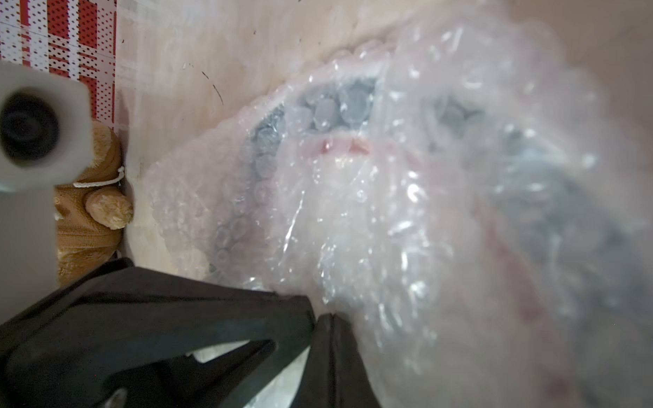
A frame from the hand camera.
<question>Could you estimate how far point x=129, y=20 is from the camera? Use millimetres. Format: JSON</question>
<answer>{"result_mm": 351}</answer>
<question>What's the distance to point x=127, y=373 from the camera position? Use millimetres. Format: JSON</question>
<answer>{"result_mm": 83}</answer>
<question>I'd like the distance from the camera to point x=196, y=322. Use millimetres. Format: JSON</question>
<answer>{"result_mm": 83}</answer>
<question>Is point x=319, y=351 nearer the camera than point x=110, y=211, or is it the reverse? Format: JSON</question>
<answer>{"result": "point x=319, y=351"}</answer>
